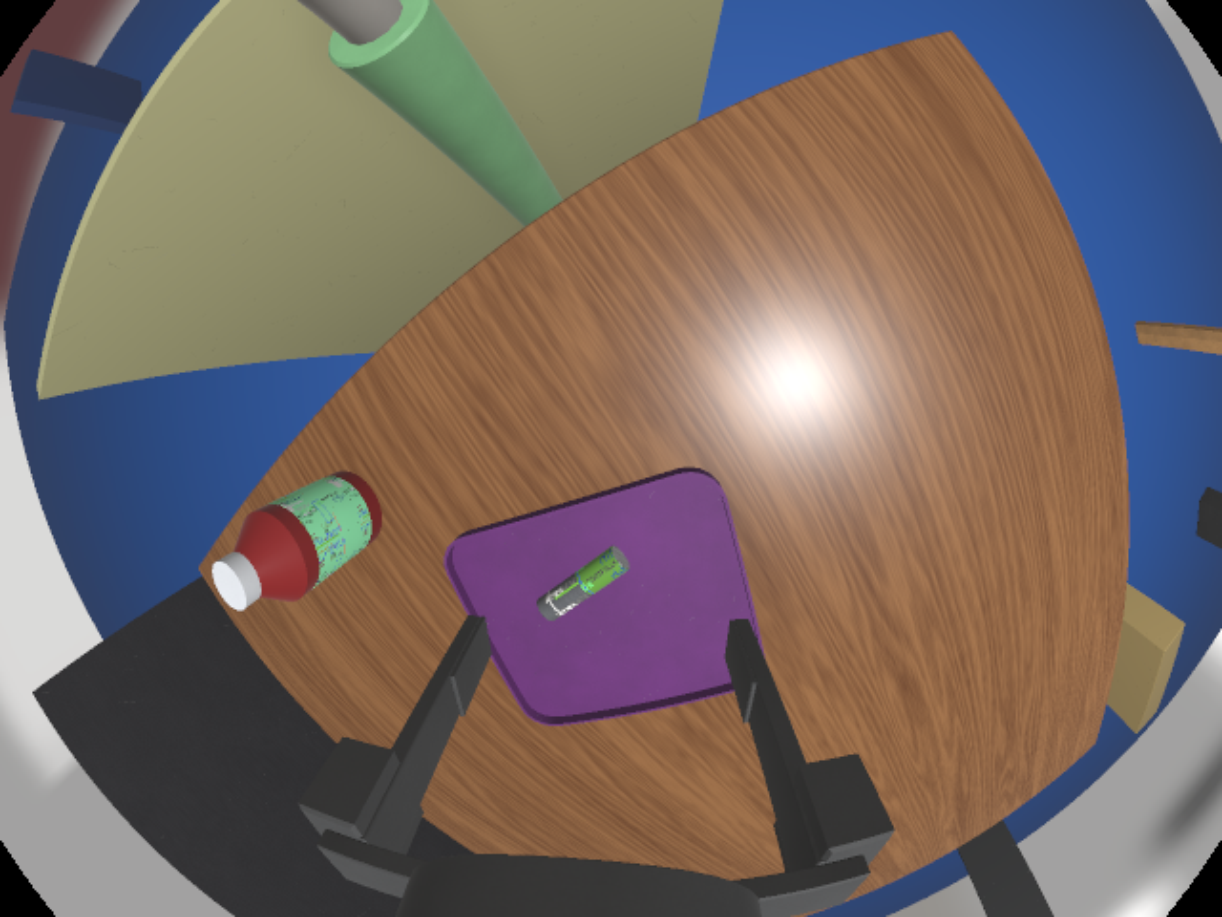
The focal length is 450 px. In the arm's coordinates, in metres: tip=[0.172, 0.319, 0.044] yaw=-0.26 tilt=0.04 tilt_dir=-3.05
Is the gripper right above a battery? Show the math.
Battery: pixel (583, 583)
Going straight down, the gripper lands at: (623, 521)
Offset right in the picture ~ -0.025 m
Offset up in the picture ~ -0.035 m
Picture right, in the arm's axes = (cos(yaw), sin(yaw)) = (cos(-0.26), sin(-0.26)) = (0.966, -0.257)
Picture up, in the arm's axes = (-sin(yaw), cos(yaw)) = (0.257, 0.966)
Move = offset right * picture right + offset up * picture up = -0.025 * (0.966, -0.257) + (-0.035) * (0.257, 0.966) = (-0.033, -0.027) m
New position = tip + move = (0.172, 0.319) + (-0.033, -0.027) = (0.139, 0.292) m
Distance to move = sqrt((-0.033)**2 + (-0.027)**2) = 0.043 m
Lined up (within 0.02 m)? 0.043 >= 0.02, so no
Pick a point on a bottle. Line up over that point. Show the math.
Bottle: pixel (298, 541)
Going straight down, the gripper lands at: (623, 521)
Offset right in the picture ~ -0.178 m
Offset up in the picture ~ 0.013 m, after correcting for the viewing angle (in raw pixels, the point is below the landing spot)
Picture right, in the arm's axes = (cos(yaw), sin(yaw)) = (cos(-0.26), sin(-0.26)) = (0.966, -0.257)
Picture up, in the arm's axes = (-sin(yaw), cos(yaw)) = (0.257, 0.966)
Move = offset right * picture right + offset up * picture up = -0.178 * (0.966, -0.257) + 0.013 * (0.257, 0.966) = (-0.169, 0.058) m
New position = tip + move = (0.172, 0.319) + (-0.169, 0.058) = (0.003, 0.377) m
Distance to move = sqrt((-0.169)**2 + 0.058**2) = 0.179 m
Lined up to begin with (within 0.02 m)? 0.179 >= 0.02, so no
